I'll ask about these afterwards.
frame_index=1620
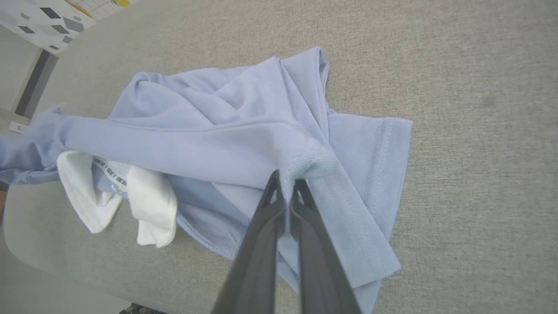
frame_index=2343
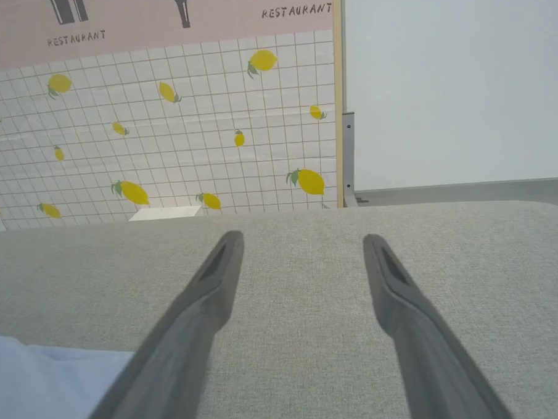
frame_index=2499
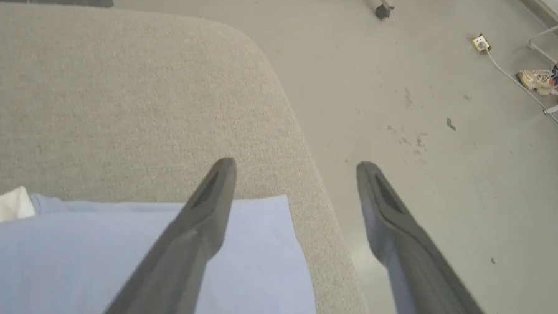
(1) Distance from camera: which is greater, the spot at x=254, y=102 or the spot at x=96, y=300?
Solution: The spot at x=254, y=102.
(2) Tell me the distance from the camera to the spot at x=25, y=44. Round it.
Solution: Roughly 26 centimetres.
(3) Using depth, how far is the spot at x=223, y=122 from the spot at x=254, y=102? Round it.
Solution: Roughly 5 centimetres.
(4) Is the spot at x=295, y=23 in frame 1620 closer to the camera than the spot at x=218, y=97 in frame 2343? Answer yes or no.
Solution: Yes.
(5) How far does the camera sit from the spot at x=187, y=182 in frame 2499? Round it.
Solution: Roughly 27 centimetres.
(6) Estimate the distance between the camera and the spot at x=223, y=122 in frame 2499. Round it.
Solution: Roughly 32 centimetres.
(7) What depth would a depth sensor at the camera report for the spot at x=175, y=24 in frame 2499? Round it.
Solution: Roughly 34 centimetres.
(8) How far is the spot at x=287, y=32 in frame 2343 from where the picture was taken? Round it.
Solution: Roughly 73 centimetres.
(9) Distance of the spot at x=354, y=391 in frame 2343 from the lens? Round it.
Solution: Roughly 21 centimetres.
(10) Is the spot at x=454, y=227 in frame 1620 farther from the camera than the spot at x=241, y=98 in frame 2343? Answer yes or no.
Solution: No.
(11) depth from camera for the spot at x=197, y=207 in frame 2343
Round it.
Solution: Roughly 97 centimetres.
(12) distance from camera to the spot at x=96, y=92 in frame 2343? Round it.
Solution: Roughly 85 centimetres.
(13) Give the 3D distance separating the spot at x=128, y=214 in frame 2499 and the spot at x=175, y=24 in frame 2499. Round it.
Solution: Roughly 22 centimetres.
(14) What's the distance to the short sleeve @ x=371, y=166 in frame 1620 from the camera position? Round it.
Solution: Roughly 15 centimetres.
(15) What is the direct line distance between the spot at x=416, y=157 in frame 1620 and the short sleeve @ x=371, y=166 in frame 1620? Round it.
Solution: Roughly 3 centimetres.
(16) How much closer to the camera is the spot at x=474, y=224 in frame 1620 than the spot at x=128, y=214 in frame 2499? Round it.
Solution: 11 centimetres.
